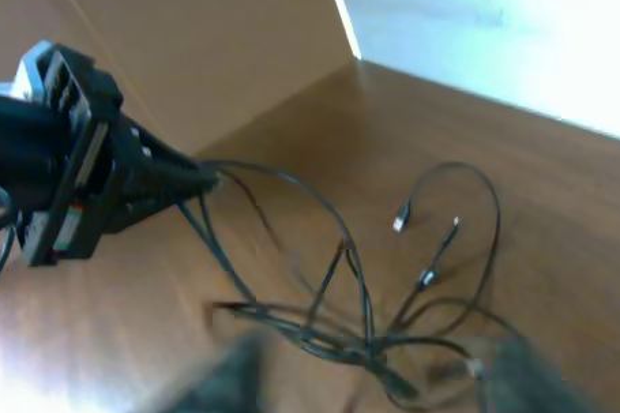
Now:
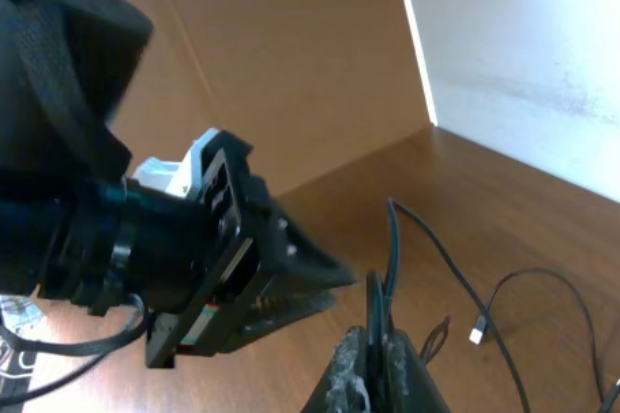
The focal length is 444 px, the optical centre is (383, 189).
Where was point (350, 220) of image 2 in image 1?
[277, 163]
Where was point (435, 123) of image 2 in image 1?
[358, 56]
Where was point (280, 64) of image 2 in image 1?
[177, 1]
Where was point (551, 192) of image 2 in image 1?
[475, 112]
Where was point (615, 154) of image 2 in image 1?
[532, 66]
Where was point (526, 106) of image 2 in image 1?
[444, 26]
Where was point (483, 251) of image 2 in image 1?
[412, 176]
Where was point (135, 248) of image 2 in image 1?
moved
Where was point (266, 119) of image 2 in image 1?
[172, 65]
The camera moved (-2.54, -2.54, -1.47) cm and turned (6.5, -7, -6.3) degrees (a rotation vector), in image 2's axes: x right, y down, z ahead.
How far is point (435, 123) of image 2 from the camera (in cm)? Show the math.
Same point in image 1: (358, 56)
Lens distortion: small
With the camera's turn undone = (358, 56) rotated by (-6.5, 7, 6.3) degrees = (424, 110)
Disparity in y = 110 - 123 = -13 px
Pixels from centre = 110 - 189 = -79 px
Depth = (focal length · move down - pixels from centre · move ahead) / disparity = (444 · (-2.54) - (-79) · (-1.47)) / (-13) = (-1127.76 - 116.13) / (-13) = -1243.89 / (-13) = 95.7 cm
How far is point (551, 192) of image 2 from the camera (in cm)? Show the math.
Same point in image 1: (475, 112)
Lens distortion: small
With the camera's turn undone = (475, 112) rotated by (-6.5, 7, 6.3) degrees = (537, 175)
Disparity in y = 175 - 192 = -17 px
Pixels from centre = 175 - 189 = -14 px
Depth = (focal length · move down - pixels from centre · move ahead) / disparity = (444 · (-2.54) - (-14) · (-1.47)) / (-17) = (-1127.76 - 20.58) / (-17) = -1148.34 / (-17) = 67.5 cm
